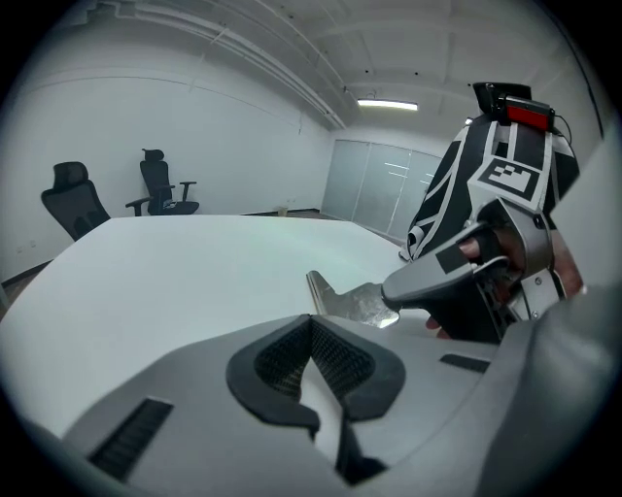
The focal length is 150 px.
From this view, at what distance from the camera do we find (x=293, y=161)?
3214 mm

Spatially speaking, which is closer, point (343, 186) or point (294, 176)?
point (294, 176)

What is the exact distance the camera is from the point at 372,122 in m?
3.189

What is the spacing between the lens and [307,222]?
514 millimetres

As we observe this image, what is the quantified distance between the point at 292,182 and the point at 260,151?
114.1 centimetres

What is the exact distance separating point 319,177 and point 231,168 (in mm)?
2776

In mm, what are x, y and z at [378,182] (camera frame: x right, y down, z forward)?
(1857, -1720, 3604)

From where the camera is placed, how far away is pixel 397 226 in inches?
143.28

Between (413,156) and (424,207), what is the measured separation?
417.5cm

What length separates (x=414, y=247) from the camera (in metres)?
0.293

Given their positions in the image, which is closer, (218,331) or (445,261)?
(445,261)

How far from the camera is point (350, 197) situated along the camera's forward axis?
4.155 meters

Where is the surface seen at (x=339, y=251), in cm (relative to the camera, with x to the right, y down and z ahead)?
(7.2, 1.4, 35.1)

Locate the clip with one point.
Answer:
(340, 297)

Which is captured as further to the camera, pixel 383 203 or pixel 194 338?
pixel 383 203

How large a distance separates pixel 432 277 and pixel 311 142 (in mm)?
4300

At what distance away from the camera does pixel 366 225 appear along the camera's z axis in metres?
4.105

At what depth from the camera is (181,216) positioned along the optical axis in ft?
1.109
